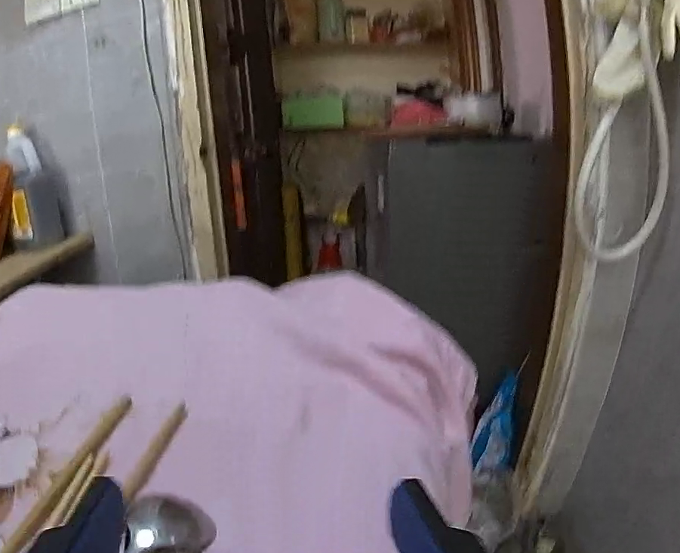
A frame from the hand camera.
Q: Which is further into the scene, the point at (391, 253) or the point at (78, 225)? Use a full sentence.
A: Looking at the point at (391, 253) and the point at (78, 225), the one further back is the point at (391, 253).
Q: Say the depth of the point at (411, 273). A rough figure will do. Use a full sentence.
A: The range from the camera to the point at (411, 273) is 120 centimeters.
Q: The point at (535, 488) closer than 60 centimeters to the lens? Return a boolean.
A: False
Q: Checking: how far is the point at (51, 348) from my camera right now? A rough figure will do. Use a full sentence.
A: The point at (51, 348) lies at roughly 35 centimeters from the camera.
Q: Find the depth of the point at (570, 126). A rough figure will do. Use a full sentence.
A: Measured from the camera, the point at (570, 126) is 78 centimeters away.
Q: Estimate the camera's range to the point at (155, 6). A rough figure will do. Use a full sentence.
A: The z-distance from the camera to the point at (155, 6) is 69 centimeters.
